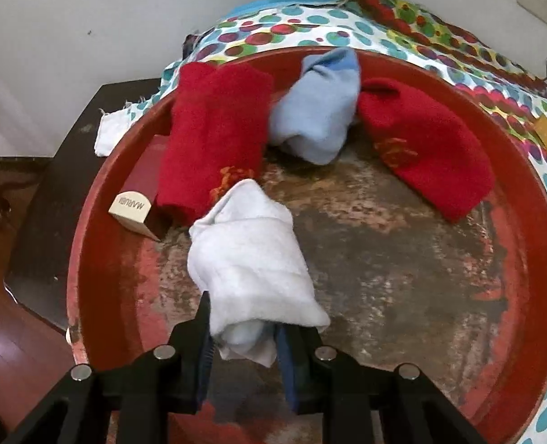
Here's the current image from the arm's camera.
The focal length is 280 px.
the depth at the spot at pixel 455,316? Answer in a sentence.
It's about 13.9 centimetres away.
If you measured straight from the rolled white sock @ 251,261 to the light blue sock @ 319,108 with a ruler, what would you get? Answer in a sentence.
The distance is about 9.8 centimetres.
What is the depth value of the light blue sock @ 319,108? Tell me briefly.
Approximately 14.9 centimetres.
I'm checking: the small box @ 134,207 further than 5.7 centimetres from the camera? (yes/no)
yes
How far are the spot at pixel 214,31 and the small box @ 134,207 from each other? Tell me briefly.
Roughly 23.7 centimetres in a straight line.
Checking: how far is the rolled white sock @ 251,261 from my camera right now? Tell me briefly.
Approximately 10.5 centimetres.
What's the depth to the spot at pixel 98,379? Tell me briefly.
6.0 centimetres from the camera.
